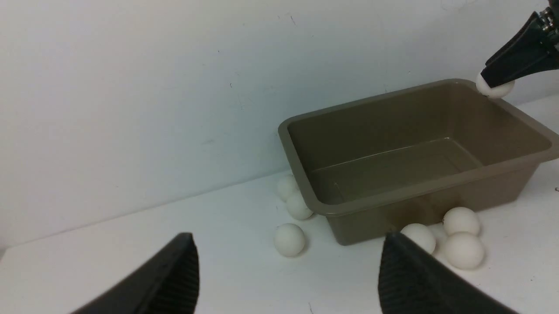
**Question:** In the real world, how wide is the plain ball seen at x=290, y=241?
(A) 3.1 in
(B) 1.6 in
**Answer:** (B)

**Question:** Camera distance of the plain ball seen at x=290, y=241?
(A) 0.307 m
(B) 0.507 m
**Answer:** (B)

